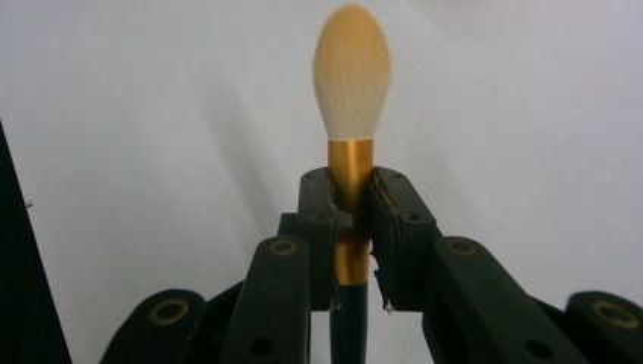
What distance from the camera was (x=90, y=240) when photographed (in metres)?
0.170

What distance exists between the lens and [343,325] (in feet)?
0.302

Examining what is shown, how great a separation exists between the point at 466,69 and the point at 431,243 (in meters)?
0.197

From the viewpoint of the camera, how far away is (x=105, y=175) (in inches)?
7.07

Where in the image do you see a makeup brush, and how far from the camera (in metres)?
(352, 84), 0.082 metres

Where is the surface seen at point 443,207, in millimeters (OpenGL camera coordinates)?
(74, -15, -198)

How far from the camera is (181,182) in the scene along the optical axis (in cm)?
18.4

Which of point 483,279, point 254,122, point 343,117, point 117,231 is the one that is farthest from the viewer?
point 254,122

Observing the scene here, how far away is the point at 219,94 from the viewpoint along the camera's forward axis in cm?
20.1

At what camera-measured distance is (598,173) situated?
0.217 meters

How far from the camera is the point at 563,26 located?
0.250 meters

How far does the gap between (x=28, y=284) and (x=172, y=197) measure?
0.255 feet

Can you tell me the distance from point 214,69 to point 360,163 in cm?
15.5

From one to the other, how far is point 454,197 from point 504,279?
0.486ft

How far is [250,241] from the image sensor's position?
18.0 cm

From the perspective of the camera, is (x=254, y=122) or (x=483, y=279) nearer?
(x=483, y=279)

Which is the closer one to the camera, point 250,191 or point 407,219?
point 407,219

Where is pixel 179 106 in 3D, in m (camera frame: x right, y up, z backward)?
(-0.084, 0.045, -0.196)
